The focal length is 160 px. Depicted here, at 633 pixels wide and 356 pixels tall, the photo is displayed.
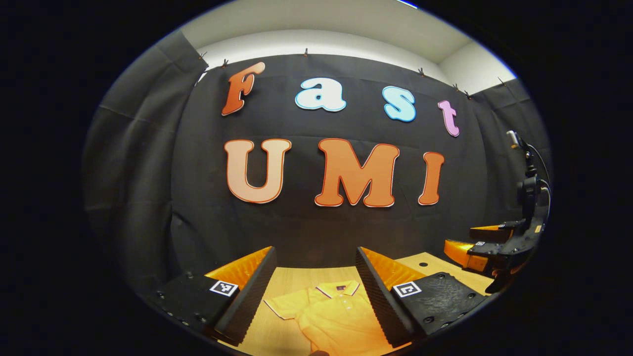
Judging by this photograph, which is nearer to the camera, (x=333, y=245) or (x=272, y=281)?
(x=272, y=281)

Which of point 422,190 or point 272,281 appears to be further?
point 422,190

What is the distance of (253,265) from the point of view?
0.105m

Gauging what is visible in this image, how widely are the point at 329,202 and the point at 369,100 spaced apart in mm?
611

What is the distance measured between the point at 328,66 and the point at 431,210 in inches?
42.78

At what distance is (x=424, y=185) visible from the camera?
2.263ft

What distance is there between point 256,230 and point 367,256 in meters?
0.694

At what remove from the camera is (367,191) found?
2.253 feet

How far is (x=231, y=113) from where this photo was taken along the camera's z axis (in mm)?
683

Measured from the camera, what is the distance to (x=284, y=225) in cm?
69.6

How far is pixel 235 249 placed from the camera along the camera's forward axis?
69.9 centimetres

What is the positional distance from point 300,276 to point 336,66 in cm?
127.9

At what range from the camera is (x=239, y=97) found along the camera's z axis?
2.234ft

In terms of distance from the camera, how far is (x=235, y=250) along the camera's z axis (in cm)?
70.0

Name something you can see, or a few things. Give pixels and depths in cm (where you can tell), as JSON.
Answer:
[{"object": "wooden table", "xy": [301, 276], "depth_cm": 62.3}, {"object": "yellow polo shirt", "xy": [328, 314]}]

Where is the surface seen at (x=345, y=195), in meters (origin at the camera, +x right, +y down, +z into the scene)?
(0.127, 0.071, 0.690)

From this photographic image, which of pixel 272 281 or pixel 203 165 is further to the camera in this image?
pixel 203 165

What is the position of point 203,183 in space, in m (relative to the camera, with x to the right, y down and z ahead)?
(-0.564, 0.013, 0.647)
